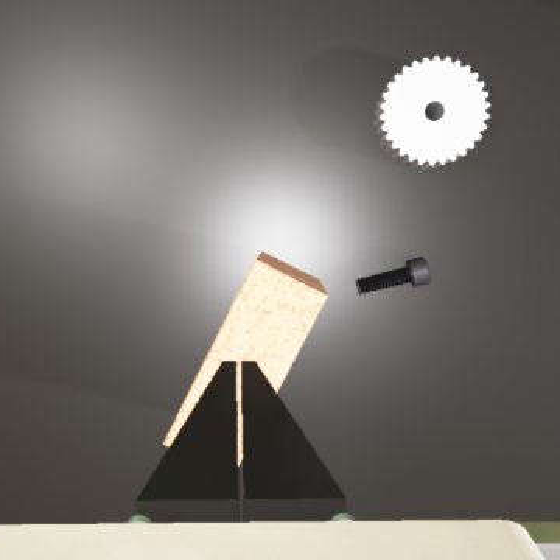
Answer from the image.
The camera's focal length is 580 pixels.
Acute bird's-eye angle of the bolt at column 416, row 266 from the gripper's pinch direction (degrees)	14
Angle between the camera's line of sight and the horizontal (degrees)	84
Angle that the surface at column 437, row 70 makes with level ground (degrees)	0
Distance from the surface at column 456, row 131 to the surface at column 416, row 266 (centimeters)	5.8
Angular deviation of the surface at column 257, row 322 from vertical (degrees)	90
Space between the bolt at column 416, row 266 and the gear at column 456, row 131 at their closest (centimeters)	3.9
